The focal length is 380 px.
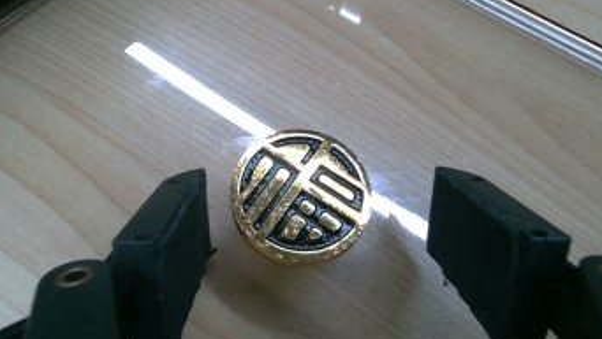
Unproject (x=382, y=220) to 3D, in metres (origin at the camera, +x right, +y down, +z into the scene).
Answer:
(0.025, 0.016, 0.120)

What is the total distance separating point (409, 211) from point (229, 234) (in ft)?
0.18

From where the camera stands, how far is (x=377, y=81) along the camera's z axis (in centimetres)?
14.2

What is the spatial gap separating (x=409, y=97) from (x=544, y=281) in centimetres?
8.6

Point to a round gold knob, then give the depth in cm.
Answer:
[301,195], 11.2 cm

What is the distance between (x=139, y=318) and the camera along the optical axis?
2.47 inches

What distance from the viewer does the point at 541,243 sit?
2.58 inches

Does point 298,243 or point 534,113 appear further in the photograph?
point 534,113

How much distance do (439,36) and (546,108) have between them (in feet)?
0.16

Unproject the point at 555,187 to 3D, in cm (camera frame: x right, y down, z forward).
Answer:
(8.6, 0.6, 13.2)

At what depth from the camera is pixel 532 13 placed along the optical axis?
0.17 m

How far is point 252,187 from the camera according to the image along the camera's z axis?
0.370 ft

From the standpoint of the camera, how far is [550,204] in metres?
0.13

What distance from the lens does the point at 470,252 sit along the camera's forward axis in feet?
0.27

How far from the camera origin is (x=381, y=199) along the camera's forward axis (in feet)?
0.40

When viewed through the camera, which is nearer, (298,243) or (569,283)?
(569,283)

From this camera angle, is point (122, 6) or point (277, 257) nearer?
point (277, 257)

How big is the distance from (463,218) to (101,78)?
12.2cm
